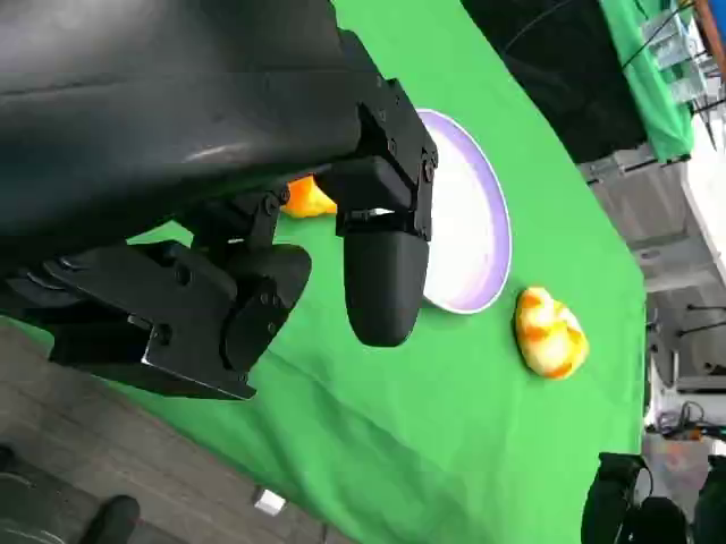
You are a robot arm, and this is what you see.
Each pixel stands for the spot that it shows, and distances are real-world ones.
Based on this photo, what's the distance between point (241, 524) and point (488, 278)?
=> 83.0 cm
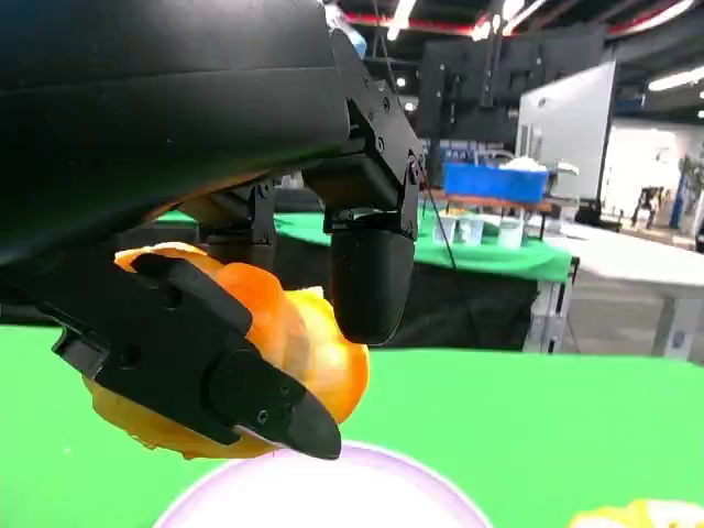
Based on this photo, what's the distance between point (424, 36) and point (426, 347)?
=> 449.8 cm
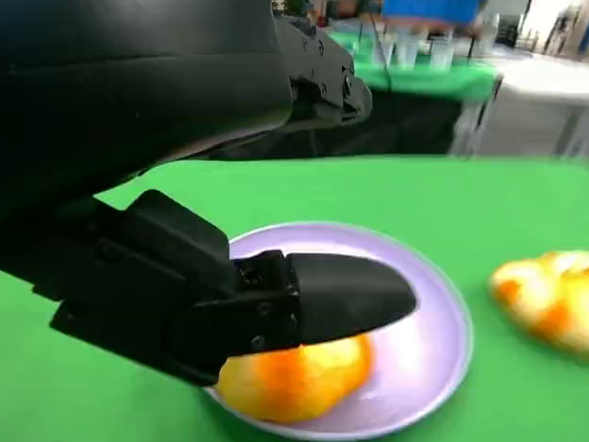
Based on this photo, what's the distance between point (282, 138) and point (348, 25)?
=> 93.3 cm
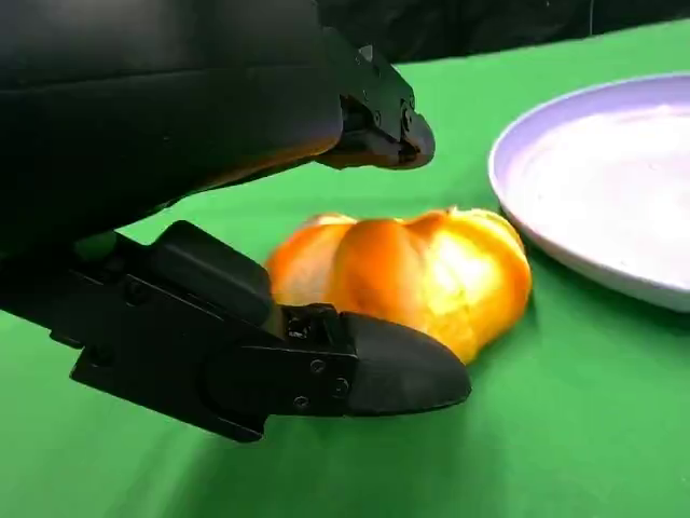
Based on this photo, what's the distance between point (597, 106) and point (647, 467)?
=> 22.1 cm
